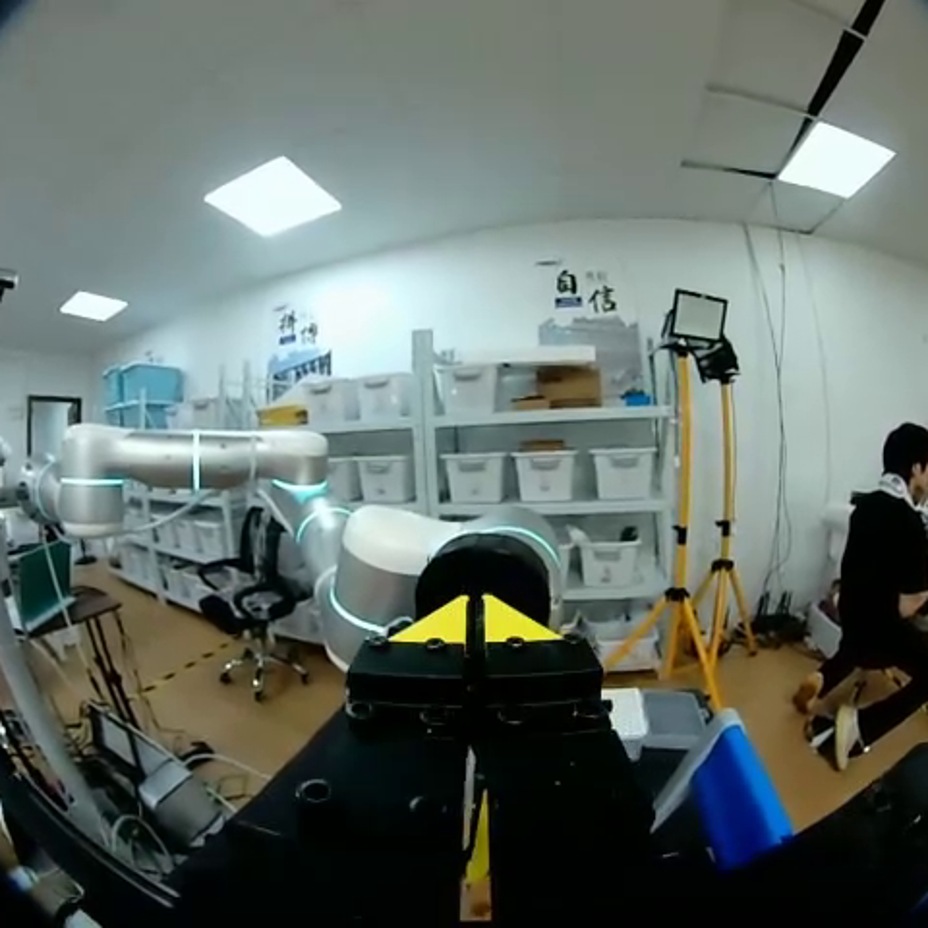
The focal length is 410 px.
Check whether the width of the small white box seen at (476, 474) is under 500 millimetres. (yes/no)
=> yes
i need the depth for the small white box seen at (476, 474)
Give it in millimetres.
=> roughly 1873 millimetres
